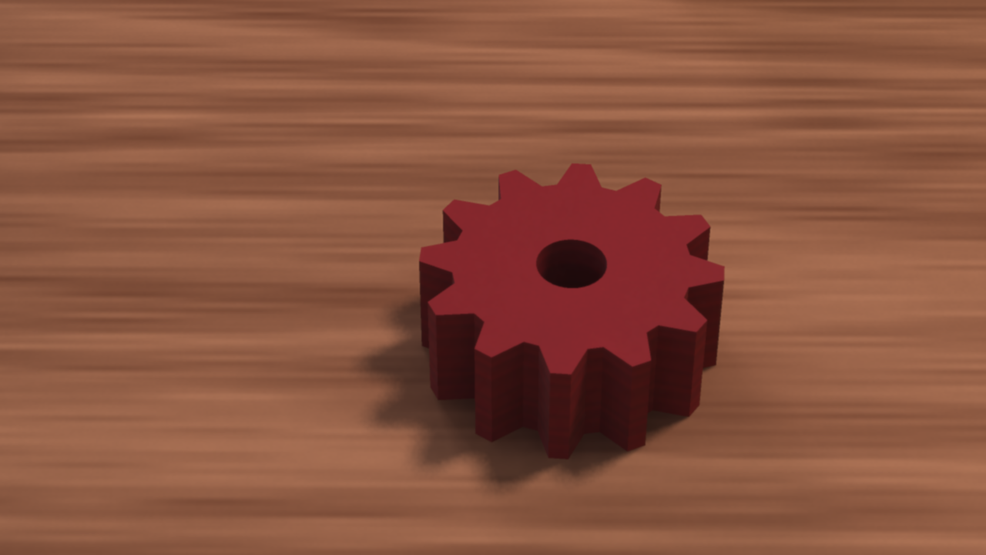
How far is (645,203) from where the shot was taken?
41.7cm

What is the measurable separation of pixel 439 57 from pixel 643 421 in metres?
0.117

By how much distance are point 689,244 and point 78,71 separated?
146 mm

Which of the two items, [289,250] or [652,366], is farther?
[289,250]

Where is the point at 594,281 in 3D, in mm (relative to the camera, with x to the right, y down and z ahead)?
(18, 1, 415)

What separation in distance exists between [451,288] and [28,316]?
8.4 cm

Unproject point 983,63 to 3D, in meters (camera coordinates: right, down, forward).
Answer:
(0.103, -0.045, 0.481)

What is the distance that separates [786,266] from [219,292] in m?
0.108

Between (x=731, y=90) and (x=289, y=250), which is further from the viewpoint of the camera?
(x=731, y=90)

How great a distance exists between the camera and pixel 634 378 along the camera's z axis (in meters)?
0.390

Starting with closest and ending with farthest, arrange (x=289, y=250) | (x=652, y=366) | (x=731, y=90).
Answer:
1. (x=652, y=366)
2. (x=289, y=250)
3. (x=731, y=90)

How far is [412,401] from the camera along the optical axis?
1.348 feet

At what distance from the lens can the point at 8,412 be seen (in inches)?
16.11

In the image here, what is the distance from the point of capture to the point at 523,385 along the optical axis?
15.71 inches

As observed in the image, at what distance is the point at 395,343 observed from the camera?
422 mm

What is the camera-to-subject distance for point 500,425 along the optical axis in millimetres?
402

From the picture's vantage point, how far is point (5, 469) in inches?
15.73

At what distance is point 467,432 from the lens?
15.97 inches

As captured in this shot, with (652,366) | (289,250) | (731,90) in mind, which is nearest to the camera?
(652,366)

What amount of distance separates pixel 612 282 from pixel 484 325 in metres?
0.025

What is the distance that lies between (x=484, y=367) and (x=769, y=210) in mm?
84

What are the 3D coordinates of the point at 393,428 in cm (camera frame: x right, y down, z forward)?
(-1.8, 2.7, 40.6)

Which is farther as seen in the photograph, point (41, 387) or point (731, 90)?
point (731, 90)
